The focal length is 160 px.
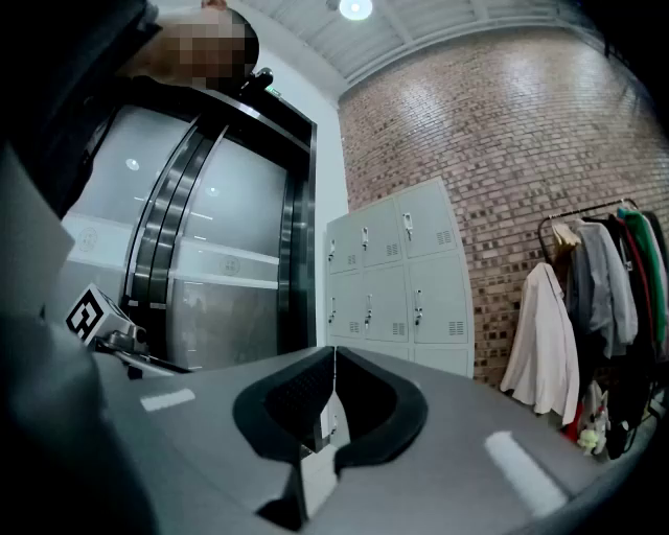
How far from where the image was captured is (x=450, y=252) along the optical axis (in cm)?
68.2

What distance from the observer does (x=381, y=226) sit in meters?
0.961

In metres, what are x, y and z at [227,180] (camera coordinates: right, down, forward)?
(-0.789, -0.629, 0.930)

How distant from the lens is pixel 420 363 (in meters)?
0.676

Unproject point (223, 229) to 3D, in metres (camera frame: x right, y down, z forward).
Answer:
(-0.732, -0.243, 0.885)

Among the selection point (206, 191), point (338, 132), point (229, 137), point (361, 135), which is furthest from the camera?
point (338, 132)

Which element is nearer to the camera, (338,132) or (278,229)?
(278,229)

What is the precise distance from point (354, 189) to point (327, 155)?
52.8cm

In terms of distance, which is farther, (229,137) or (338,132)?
(338,132)

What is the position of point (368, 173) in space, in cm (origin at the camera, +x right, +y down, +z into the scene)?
(36.2, -103.5, 159.6)

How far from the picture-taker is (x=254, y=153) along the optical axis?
44.11 inches

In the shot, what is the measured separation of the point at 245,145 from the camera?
1.052 meters

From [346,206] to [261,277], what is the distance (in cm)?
115.3

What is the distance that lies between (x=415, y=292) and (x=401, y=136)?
172.3 centimetres

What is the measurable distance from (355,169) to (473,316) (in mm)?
1853

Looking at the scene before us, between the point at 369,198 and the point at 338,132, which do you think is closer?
the point at 369,198

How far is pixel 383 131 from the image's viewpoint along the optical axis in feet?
5.101

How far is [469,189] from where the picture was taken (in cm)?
94.0

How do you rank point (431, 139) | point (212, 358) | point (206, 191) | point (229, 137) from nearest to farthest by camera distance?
point (212, 358), point (206, 191), point (229, 137), point (431, 139)

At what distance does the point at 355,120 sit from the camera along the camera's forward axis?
1.901 meters

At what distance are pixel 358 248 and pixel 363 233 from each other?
0.105m

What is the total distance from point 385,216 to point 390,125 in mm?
1552

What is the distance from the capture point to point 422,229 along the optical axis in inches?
31.01
